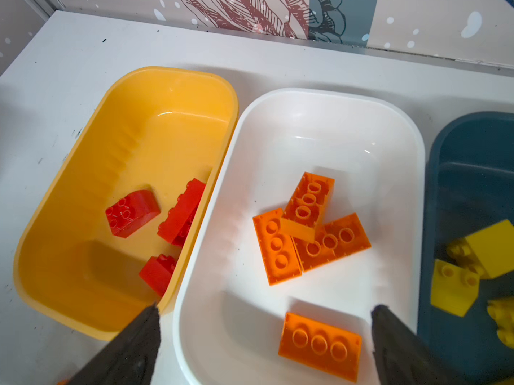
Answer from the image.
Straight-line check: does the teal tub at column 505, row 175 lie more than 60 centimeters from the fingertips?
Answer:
No.
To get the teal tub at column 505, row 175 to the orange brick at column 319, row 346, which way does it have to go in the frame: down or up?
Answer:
down
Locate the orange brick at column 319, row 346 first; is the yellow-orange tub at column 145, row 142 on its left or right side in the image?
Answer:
left
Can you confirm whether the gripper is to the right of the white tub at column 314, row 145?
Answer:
No.
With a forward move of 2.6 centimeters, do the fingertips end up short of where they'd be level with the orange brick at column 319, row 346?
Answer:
Yes.
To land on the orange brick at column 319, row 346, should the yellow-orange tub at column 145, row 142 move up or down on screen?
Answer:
down
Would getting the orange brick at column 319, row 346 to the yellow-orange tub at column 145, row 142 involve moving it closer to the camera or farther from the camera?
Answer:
farther
